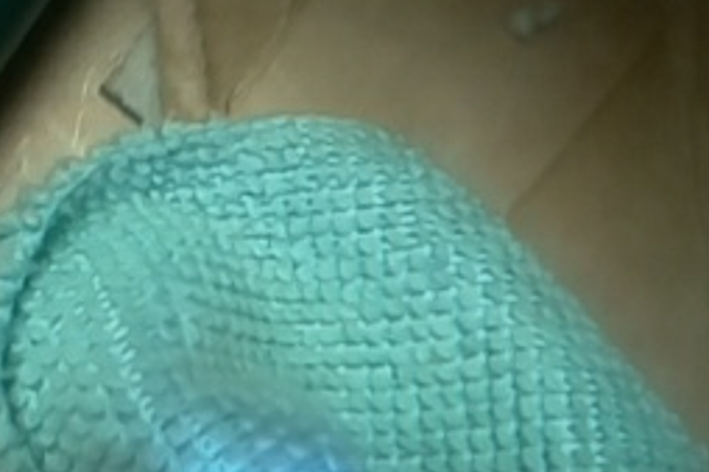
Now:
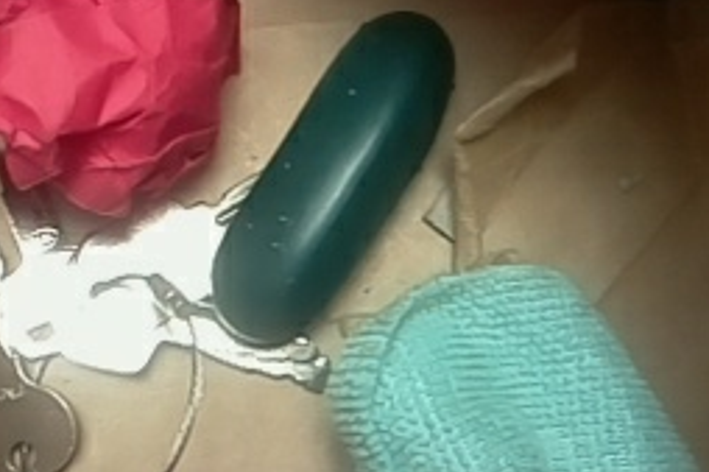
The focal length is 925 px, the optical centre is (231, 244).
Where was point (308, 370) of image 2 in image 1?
out of view
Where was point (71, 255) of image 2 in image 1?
out of view
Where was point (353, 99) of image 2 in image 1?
out of view
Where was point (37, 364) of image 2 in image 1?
out of view
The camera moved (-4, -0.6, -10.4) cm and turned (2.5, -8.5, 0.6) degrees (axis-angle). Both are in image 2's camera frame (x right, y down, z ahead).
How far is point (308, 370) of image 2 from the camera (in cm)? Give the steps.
Same point in image 1: out of view, so can't triangulate
Depth by eye ≈ 19.1 cm
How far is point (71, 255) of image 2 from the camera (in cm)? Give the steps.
Same point in image 1: out of view, so can't triangulate
Depth by eye ≈ 19.3 cm
